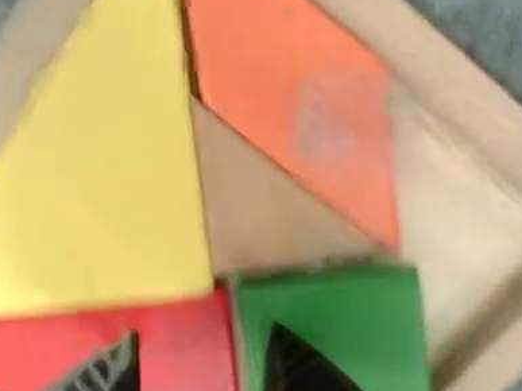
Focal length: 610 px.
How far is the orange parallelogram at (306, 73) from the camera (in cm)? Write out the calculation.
True size ≈ 2.4 cm
Endpoints: (249, 141), (343, 30)
Size in the image = √((343 - 249)² + (141 - 30)²) = 145 px
Depth = focal length · true size / size in the image = 610 · 2.4 / 145 = 10.1 cm
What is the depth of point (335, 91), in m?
0.106
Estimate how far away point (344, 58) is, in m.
0.104
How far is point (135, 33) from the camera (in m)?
0.106
